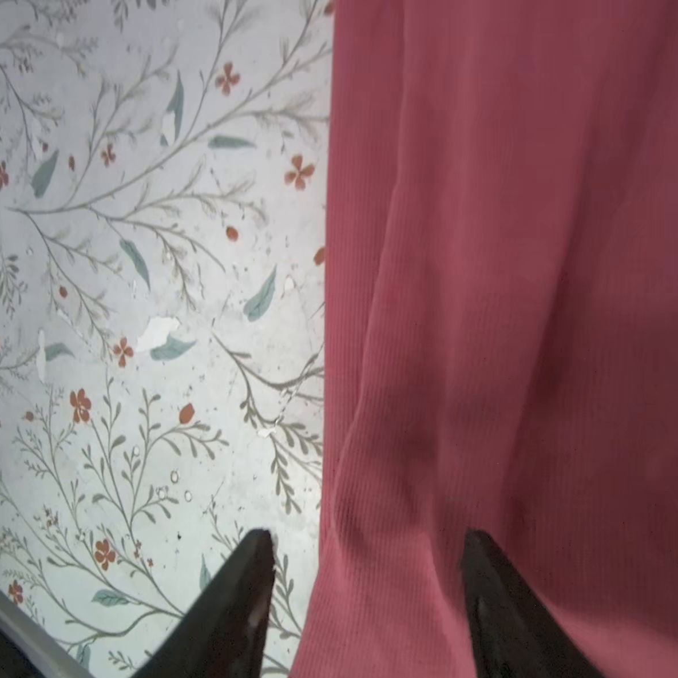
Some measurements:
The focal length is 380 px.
Operator: As viewed from the wrist camera, by how much is the red cloth seen at (x=575, y=213) above or below the gripper's line? A rough figure will do. Tell me briefly.
Robot: You need 66 millimetres up.
